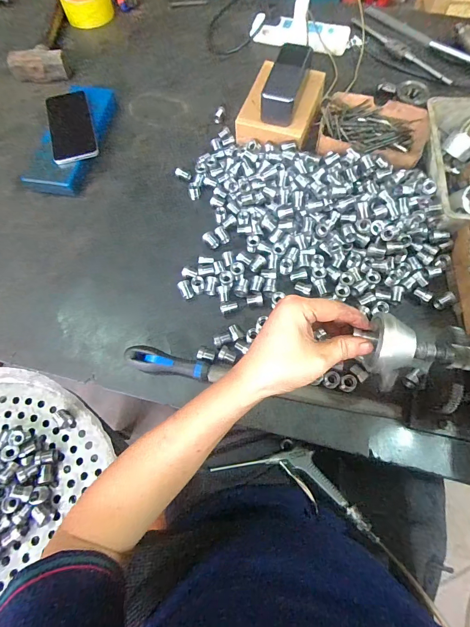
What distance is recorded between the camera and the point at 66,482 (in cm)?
45.6

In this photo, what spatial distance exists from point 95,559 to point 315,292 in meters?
0.388

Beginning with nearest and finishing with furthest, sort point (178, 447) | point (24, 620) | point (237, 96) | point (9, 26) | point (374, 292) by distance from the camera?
1. point (24, 620)
2. point (178, 447)
3. point (374, 292)
4. point (237, 96)
5. point (9, 26)

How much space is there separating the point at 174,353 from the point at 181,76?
614 millimetres

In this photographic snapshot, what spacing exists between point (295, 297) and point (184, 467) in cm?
17.8

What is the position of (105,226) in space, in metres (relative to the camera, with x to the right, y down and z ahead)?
(-0.219, -0.147, 0.556)

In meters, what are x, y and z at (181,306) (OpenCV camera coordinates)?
(-0.081, -0.010, 0.493)

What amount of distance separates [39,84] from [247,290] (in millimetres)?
683

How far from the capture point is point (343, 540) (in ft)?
1.355

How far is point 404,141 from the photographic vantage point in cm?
57.4

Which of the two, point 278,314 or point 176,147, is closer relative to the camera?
point 278,314

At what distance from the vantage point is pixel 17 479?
42.3 centimetres

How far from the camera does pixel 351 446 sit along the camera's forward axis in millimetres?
409

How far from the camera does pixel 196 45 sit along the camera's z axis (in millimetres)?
737

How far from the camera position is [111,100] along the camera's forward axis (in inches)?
26.00

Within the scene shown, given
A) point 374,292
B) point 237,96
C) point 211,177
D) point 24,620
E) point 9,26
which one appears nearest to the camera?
point 24,620

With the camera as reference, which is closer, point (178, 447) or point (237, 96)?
point (178, 447)

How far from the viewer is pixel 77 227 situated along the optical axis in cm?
56.1

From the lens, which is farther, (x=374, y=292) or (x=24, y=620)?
(x=374, y=292)

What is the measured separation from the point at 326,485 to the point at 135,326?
1.232ft

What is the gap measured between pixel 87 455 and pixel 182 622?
277mm

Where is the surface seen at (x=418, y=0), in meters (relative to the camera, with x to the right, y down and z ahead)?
(0.951, -1.622, 1.711)

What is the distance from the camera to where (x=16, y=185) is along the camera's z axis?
0.625 meters
